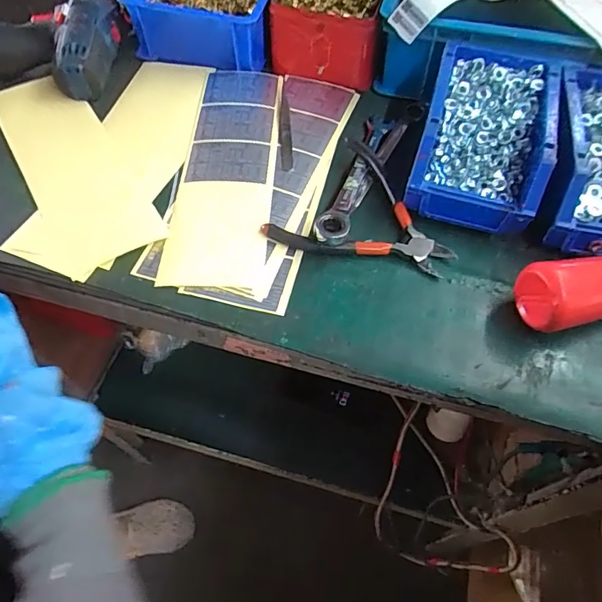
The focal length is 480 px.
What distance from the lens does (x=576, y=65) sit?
41.3cm

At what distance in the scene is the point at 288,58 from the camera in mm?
520

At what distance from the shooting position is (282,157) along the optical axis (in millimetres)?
453

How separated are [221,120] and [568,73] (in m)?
0.32

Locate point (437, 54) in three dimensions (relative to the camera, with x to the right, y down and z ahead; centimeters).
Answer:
(13.2, -23.9, 46.0)

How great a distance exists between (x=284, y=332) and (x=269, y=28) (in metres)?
0.34

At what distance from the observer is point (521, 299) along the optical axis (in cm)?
35.1

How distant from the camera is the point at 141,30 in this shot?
19.92 inches

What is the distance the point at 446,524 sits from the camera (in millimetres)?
716

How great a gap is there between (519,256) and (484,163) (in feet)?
0.27

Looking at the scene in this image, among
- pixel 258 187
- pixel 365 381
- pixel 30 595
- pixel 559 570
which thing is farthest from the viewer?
pixel 559 570

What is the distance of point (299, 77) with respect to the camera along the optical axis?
518 millimetres

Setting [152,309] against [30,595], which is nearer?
[30,595]

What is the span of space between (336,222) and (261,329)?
10.6cm

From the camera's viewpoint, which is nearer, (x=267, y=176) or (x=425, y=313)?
(x=425, y=313)

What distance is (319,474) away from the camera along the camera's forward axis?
72.8 centimetres

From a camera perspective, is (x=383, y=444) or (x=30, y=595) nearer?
(x=30, y=595)

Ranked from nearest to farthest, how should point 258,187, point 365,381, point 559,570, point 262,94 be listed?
point 365,381, point 258,187, point 262,94, point 559,570

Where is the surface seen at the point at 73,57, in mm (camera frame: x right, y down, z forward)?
(-226, -241, 472)

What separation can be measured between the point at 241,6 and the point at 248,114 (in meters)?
0.12

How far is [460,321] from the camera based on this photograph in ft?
1.19

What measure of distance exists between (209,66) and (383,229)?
11.31 inches

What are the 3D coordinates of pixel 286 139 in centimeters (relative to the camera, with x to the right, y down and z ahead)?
(-1.4, -15.8, 46.5)
